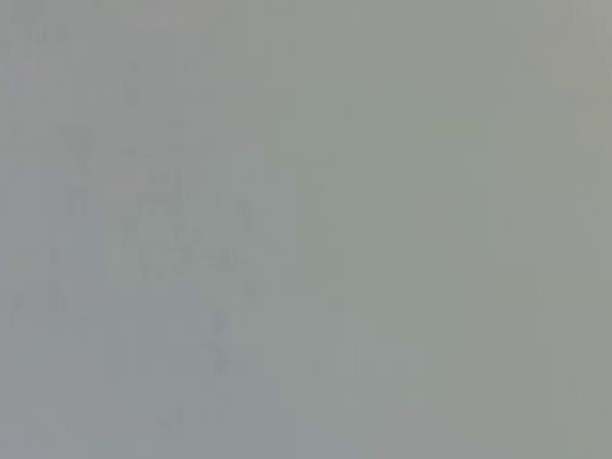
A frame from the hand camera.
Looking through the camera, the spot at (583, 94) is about 526 mm away.
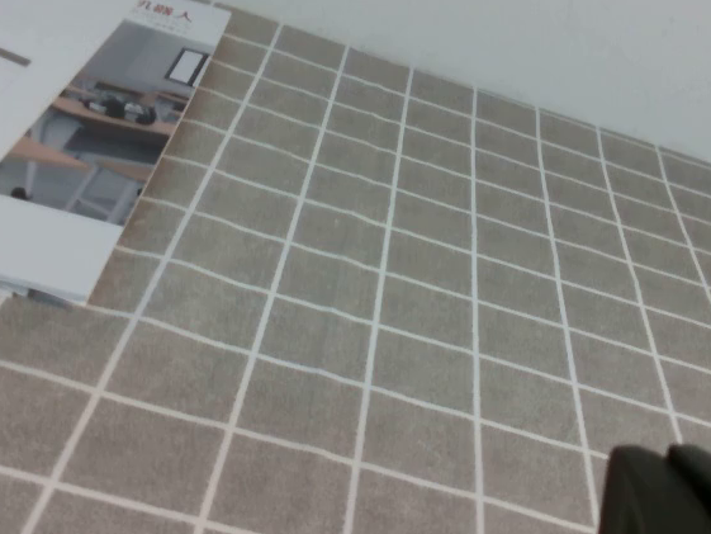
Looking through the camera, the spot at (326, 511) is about 263 mm away.
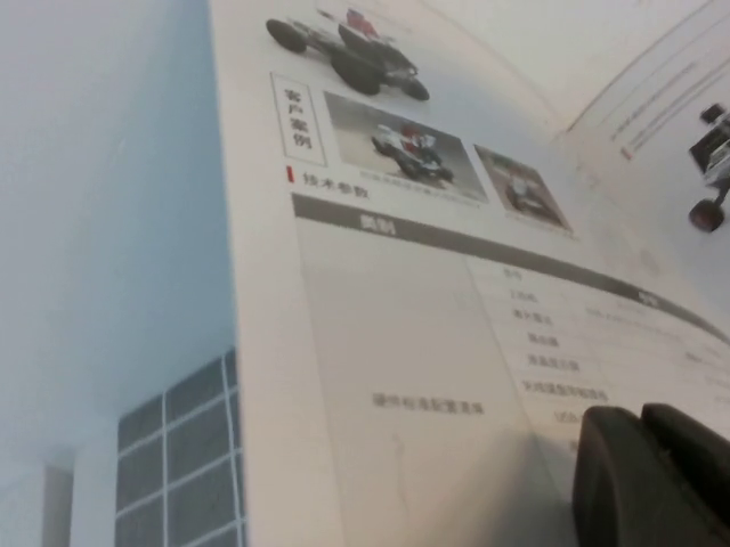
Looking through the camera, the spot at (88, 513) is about 420 mm away.
